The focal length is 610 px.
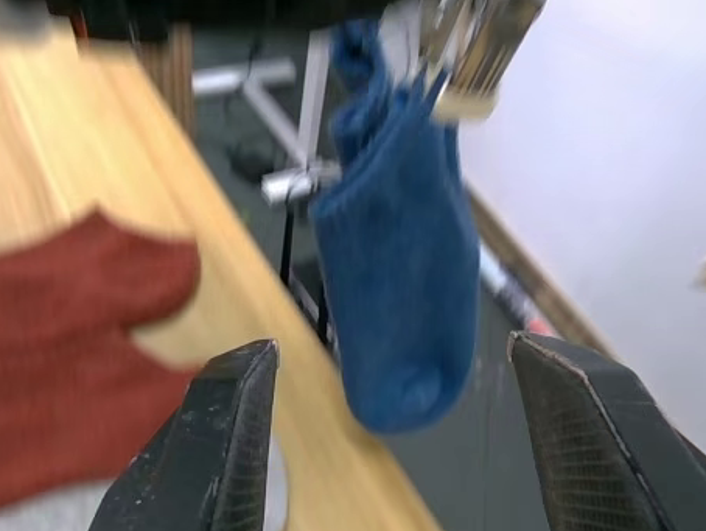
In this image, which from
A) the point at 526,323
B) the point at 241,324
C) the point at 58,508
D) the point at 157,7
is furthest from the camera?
the point at 526,323

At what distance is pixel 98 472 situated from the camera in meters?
0.27

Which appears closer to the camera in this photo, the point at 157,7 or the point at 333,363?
the point at 157,7

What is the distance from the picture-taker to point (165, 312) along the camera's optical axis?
1.138ft

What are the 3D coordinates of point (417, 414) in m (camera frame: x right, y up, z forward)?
(0.034, -0.078, 0.316)

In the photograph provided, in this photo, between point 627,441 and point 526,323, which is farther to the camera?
point 526,323

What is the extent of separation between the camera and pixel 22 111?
46.2 cm

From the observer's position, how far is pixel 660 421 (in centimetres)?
6.9

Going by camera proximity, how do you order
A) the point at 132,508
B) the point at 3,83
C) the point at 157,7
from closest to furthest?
the point at 132,508, the point at 157,7, the point at 3,83

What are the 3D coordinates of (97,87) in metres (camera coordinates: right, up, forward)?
(-0.210, 0.145, 0.496)

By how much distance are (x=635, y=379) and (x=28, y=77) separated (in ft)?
1.78

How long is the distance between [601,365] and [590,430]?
0.46 inches

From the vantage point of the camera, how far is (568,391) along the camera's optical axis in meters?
0.08

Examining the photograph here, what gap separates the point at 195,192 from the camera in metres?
0.42

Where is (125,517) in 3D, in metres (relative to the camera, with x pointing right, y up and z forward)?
(-0.023, -0.026, 0.060)

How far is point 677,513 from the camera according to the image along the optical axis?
2.30 inches

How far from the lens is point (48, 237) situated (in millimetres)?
364

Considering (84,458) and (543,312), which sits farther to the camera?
(543,312)

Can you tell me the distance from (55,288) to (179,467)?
0.31 metres

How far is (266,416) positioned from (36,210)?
1.190ft

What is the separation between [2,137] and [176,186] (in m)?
0.14

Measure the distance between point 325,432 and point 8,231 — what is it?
0.24m

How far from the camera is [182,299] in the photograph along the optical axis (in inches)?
13.97
